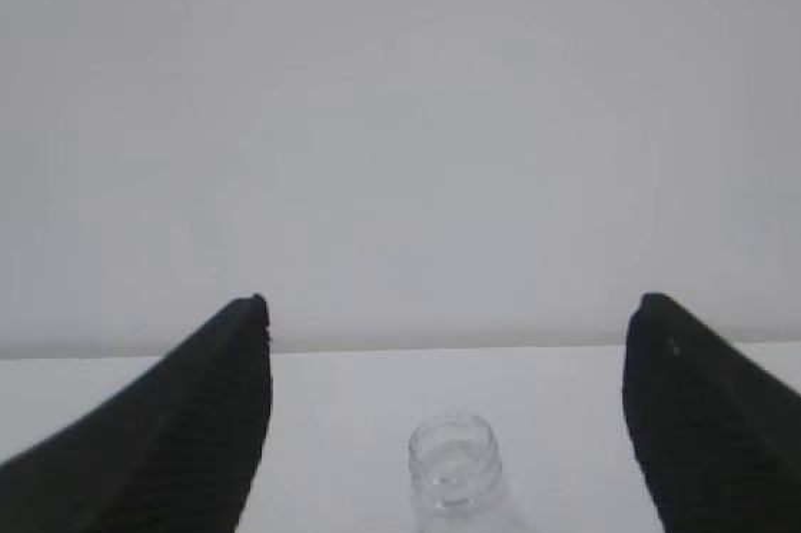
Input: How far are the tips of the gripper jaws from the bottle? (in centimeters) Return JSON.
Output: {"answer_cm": 13.5}
